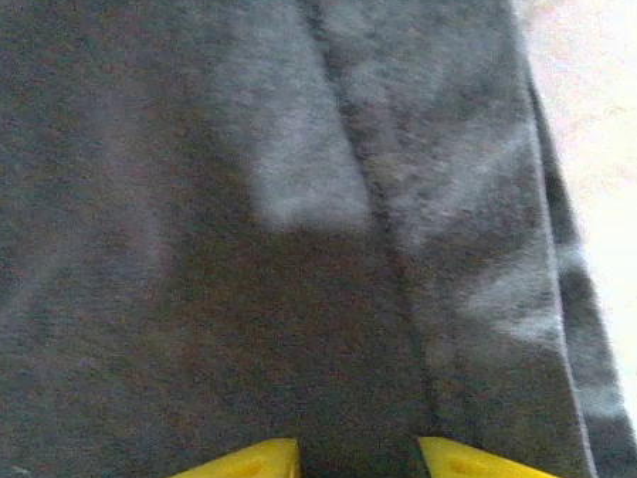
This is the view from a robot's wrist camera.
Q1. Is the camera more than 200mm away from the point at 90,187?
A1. no

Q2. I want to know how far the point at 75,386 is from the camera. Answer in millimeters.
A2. About 100mm from the camera.

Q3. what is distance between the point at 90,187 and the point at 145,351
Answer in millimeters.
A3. I'd say 29mm.

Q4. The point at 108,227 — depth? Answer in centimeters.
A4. Its depth is about 9.1cm.

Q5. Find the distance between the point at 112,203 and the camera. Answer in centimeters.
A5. Approximately 9.0cm.

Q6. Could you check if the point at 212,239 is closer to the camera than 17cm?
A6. yes

